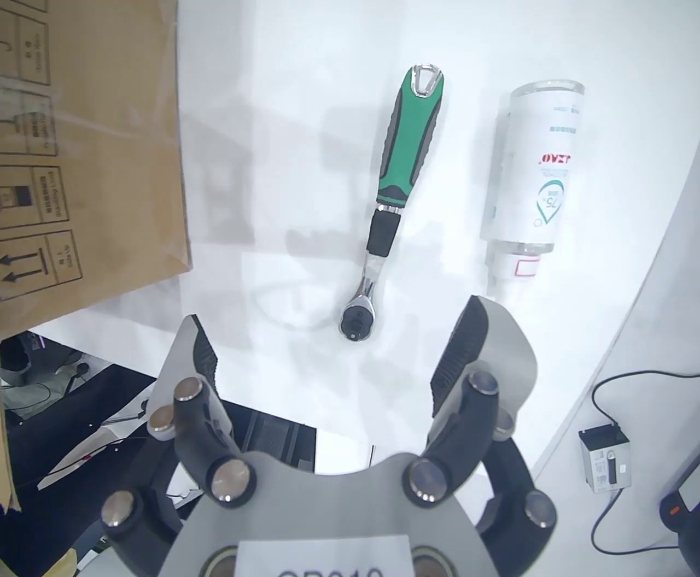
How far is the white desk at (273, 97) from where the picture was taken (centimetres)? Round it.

21

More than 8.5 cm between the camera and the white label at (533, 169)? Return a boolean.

True

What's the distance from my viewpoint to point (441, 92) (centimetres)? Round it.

16

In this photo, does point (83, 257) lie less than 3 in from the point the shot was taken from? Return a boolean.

False

